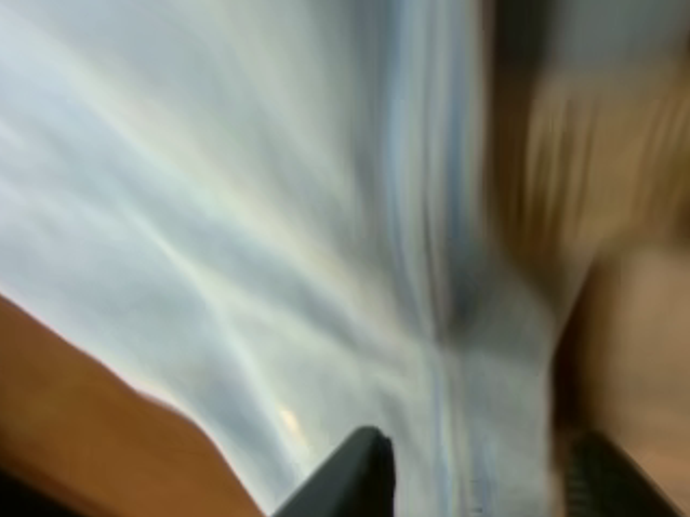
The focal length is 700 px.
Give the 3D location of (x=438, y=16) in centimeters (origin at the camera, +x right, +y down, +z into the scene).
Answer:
(1.3, -3.3, 9.4)

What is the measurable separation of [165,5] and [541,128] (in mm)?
70

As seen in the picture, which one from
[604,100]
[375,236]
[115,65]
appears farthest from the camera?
[115,65]

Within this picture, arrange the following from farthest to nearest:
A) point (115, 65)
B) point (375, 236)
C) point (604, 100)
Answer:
point (115, 65)
point (375, 236)
point (604, 100)

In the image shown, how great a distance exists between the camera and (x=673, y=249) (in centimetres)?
10.0

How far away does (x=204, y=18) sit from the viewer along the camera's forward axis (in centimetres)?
12.2

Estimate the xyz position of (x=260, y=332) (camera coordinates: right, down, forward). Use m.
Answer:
(-0.018, 0.016, 0.163)

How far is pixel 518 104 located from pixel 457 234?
0.025 m

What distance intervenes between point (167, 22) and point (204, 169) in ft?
0.098

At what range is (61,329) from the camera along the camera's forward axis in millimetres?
222

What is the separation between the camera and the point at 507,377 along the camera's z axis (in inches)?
5.00

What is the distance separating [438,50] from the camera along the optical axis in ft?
0.317

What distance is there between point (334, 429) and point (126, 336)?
0.072m

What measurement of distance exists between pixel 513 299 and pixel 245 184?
57 millimetres

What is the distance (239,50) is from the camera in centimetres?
12.1

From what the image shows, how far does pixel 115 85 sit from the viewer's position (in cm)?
14.7

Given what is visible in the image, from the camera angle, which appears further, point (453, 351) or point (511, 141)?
point (453, 351)

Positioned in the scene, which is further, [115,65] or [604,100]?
[115,65]

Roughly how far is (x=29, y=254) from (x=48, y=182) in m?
0.033

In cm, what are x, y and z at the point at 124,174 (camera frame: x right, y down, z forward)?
(-4.7, -1.9, 16.3)

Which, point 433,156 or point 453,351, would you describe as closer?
point 433,156

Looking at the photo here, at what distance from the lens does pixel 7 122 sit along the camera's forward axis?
177 mm

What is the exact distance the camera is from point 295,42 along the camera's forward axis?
4.43 inches
